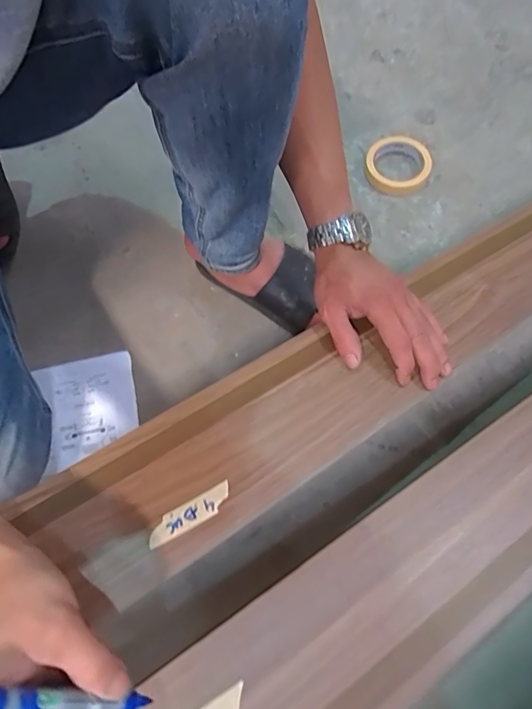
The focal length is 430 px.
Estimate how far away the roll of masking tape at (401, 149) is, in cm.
71.6
